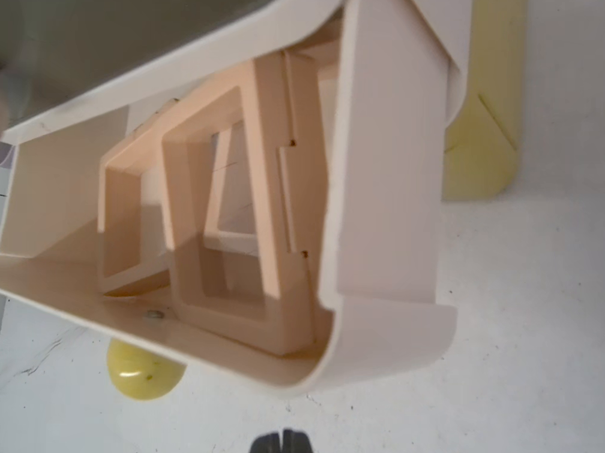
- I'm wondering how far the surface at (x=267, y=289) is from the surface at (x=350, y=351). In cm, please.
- Roughly 2.9 cm in a straight line.
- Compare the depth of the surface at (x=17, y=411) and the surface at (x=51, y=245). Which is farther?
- That's the surface at (x=17, y=411).
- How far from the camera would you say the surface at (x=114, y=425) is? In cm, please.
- It's about 33.0 cm away.
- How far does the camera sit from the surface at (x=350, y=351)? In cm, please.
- 7.5 cm or so.
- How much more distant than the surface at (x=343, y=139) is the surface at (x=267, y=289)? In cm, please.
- My estimate is 2.6 cm.
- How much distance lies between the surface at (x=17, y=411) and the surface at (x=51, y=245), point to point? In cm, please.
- About 39.2 cm.
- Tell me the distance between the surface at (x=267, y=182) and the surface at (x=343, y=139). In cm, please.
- About 2.9 cm.
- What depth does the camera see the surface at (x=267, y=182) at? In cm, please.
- Roughly 9.5 cm.
